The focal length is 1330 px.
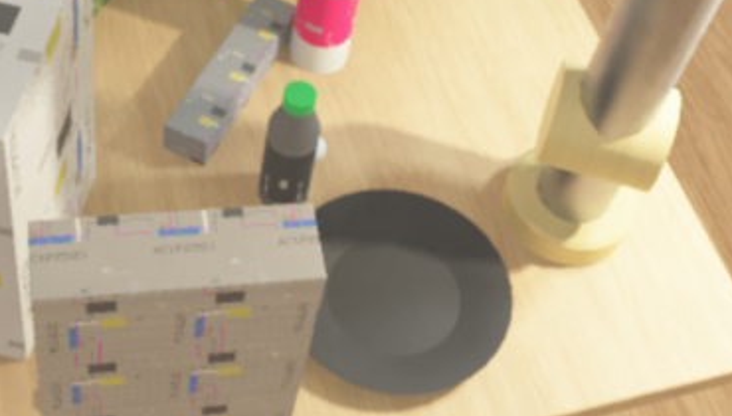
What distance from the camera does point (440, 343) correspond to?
1197 mm

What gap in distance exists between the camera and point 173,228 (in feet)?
2.860

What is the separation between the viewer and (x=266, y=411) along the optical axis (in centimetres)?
101.6

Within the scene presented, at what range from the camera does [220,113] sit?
1.266m

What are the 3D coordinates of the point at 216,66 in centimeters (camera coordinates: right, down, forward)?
(-14.6, -13.9, 129.8)

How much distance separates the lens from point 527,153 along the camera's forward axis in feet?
4.260

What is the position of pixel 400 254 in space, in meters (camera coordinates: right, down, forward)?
(0.032, 0.043, 1.245)

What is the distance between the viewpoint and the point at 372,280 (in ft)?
4.017

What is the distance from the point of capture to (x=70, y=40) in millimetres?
1009

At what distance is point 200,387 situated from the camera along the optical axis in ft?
3.162

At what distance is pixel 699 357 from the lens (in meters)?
1.236
